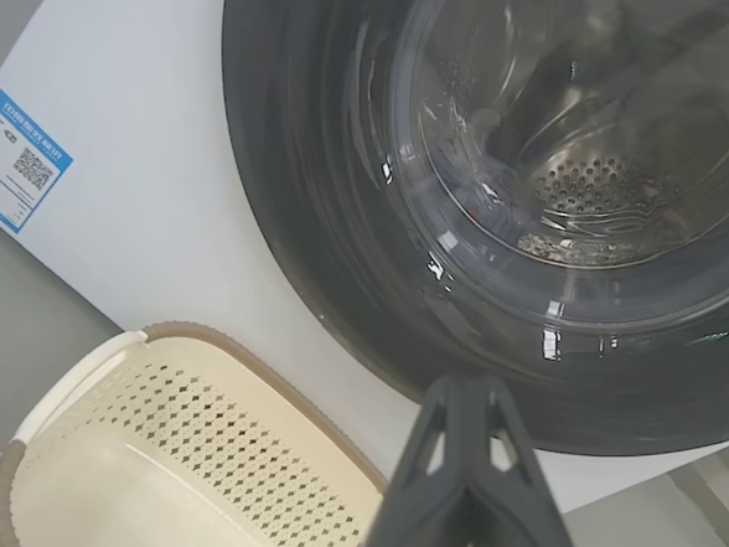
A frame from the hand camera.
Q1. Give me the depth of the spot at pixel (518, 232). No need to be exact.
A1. 47 centimetres

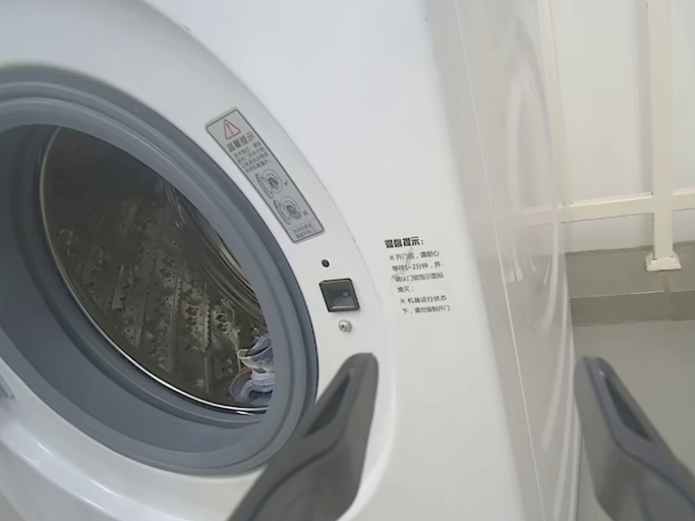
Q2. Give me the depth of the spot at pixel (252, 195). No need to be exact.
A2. 33 centimetres

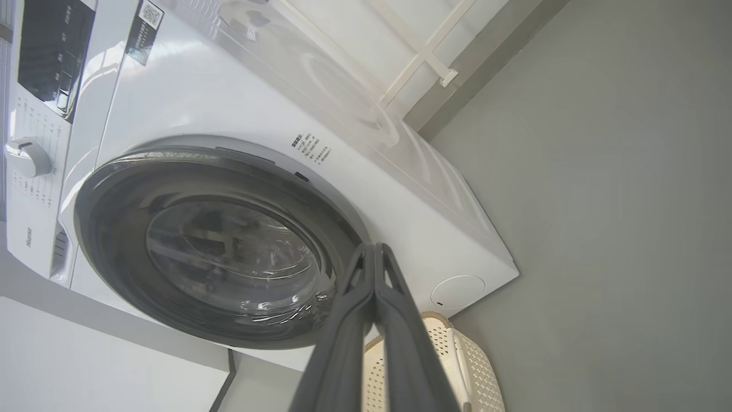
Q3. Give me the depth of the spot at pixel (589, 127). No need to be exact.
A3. 60 centimetres

